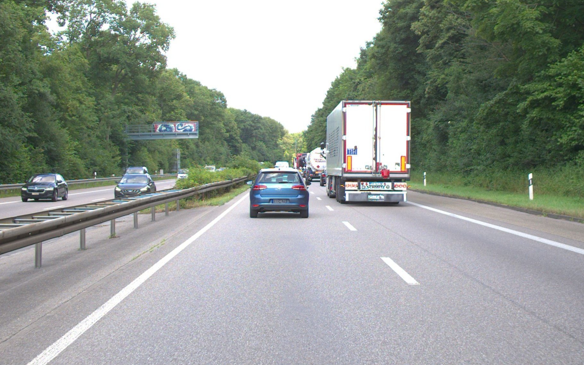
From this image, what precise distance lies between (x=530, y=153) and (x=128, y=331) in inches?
1809

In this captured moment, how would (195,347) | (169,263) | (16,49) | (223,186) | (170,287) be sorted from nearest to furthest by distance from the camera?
(195,347)
(170,287)
(169,263)
(223,186)
(16,49)

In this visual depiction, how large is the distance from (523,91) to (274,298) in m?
42.6

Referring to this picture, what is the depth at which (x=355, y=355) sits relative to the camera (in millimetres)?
8872

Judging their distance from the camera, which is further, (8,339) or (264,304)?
(264,304)

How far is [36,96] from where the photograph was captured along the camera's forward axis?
76105 mm

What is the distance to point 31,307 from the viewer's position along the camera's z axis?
12112 millimetres

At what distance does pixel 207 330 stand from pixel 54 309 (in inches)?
94.7

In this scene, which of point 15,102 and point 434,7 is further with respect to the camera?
point 434,7

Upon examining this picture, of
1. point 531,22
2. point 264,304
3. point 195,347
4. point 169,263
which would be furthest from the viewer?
point 531,22

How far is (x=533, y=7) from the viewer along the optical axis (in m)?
45.6

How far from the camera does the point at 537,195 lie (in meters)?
44.2

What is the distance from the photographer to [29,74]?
2820 inches

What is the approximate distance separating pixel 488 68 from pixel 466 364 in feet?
183

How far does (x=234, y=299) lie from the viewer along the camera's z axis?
12.4 m

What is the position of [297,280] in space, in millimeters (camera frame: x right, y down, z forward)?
(71, 1283, 14537)

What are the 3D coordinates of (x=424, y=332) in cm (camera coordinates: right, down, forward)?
(122, 136, 1008)

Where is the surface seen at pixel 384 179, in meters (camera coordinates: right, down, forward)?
(3.46, -0.10, 40.96)

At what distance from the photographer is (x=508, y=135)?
5858 centimetres

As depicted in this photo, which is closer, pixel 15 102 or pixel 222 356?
pixel 222 356

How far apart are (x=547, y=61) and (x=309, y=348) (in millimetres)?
39109

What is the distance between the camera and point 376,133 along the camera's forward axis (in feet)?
134

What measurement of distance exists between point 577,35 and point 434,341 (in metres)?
40.0
